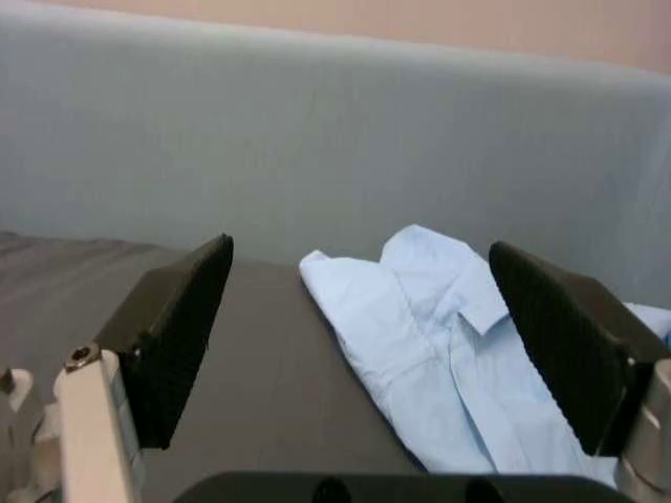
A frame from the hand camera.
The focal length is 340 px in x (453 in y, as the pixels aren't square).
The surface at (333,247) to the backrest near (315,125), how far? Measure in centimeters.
~19.8 centimeters
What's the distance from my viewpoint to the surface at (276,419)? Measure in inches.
I'd say 14.3 inches.
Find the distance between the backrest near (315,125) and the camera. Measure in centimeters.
Roughly 66.1 centimeters from the viewpoint.
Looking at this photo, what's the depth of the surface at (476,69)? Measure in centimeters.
Roughly 63.1 centimeters.
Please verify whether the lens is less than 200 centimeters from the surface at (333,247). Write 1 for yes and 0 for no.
1
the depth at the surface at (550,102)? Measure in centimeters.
About 63.9 centimeters.
